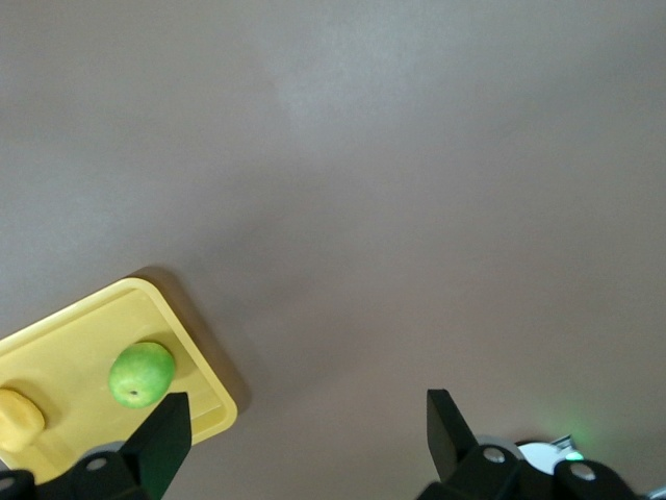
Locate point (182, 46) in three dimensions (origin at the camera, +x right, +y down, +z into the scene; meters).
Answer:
(-0.178, -0.239, 0.465)

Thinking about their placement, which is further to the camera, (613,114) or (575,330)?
(575,330)

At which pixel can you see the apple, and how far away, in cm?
[142,375], 51.0 cm

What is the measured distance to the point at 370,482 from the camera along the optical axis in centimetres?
67.9

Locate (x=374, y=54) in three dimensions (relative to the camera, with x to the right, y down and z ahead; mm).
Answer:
(47, -237, 482)

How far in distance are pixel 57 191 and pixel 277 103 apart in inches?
11.72

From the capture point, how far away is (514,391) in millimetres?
645

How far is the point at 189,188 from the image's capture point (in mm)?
513

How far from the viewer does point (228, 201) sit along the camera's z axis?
522 millimetres

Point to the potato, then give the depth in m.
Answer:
[19,419], 0.560 m

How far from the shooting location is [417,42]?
48.2 centimetres

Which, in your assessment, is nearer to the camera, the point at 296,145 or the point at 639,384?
the point at 296,145

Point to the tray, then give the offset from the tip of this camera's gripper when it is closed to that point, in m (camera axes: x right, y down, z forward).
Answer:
(210, 388), offset (-0.175, 0.144, 0.435)

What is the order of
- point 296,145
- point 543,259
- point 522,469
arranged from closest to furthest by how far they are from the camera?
point 522,469, point 296,145, point 543,259

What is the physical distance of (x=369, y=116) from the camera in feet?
1.652

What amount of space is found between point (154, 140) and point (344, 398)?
0.455 metres

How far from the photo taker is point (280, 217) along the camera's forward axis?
0.533m

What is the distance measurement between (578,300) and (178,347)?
59.6 cm

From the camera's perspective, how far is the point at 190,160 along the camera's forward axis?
19.82 inches

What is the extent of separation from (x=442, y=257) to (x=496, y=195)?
0.365ft
